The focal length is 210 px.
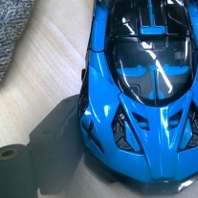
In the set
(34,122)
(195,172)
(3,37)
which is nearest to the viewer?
(195,172)

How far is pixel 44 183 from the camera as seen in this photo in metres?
0.069

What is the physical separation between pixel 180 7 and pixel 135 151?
66 mm

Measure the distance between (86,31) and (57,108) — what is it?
8.2 cm

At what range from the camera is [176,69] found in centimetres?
7.8

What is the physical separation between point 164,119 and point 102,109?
0.023 metres

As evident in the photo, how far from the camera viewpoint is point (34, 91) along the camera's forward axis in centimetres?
12.9

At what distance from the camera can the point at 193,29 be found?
3.47 inches

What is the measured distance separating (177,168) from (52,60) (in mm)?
102

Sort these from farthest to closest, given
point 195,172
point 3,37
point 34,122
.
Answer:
point 3,37 → point 34,122 → point 195,172

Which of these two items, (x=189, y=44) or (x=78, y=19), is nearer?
(x=189, y=44)

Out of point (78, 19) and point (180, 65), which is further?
point (78, 19)

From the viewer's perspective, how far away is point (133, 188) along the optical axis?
2.87 inches

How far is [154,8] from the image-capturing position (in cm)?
8.6

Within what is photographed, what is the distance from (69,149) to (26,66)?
8.1 cm

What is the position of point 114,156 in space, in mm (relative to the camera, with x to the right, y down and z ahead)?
(6, 20, 73)

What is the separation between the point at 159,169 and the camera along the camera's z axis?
2.68 inches

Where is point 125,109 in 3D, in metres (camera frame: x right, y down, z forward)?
(0.010, 0.004, 0.076)

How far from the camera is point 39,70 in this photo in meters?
0.136

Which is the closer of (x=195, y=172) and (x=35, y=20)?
(x=195, y=172)

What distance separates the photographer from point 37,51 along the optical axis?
0.144m

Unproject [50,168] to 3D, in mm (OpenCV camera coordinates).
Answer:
(-15, 22, 68)
